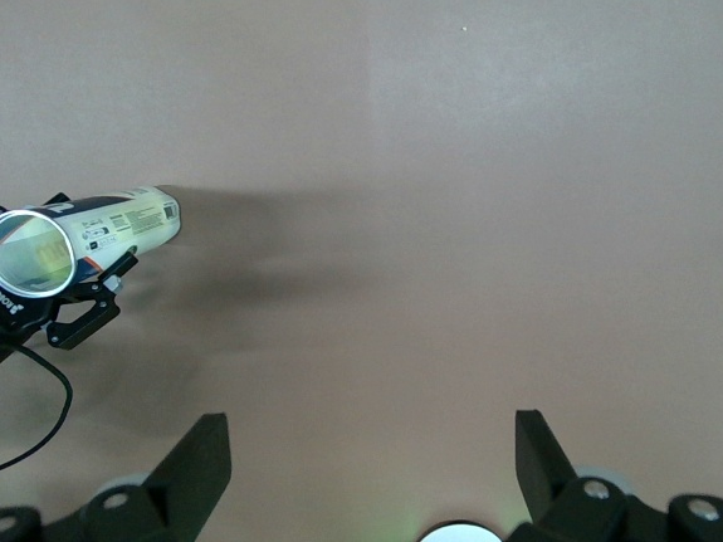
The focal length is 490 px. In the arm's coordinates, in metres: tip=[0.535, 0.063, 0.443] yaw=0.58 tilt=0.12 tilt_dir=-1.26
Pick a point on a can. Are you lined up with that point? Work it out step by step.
Can: at (57, 245)
Going straight down, the gripper lands at: (404, 209)
Error right in the image ~ -0.280 m
Error up in the image ~ 0.004 m
Image right, in the arm's axes = (cos(yaw), sin(yaw)) = (cos(0.58), sin(0.58)) = (0.836, 0.548)
Image up, in the arm's axes = (-sin(yaw), cos(yaw)) = (-0.548, 0.836)
Move = error right * image right + error up * image up = -0.280 * (0.836, 0.548) + 0.004 * (-0.548, 0.836) = (-0.236, -0.150) m
Target = tip + move = (0.535, 0.063) + (-0.236, -0.150) = (0.299, -0.087) m
Distance to move = sqrt((-0.236)**2 + (-0.150)**2) = 0.280 m
Lined up (within 0.02 m)? 0.280 >= 0.02, so no
